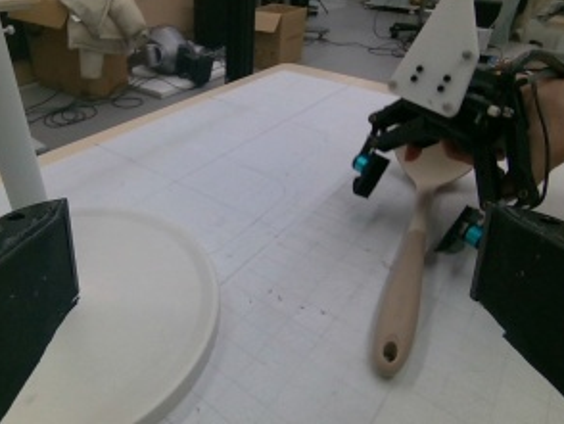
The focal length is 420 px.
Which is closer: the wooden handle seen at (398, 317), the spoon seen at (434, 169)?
The wooden handle, I think.
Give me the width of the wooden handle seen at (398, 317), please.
It's about 2.4 centimeters across.
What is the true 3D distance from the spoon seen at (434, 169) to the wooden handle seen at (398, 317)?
About 20.7 centimeters apart.
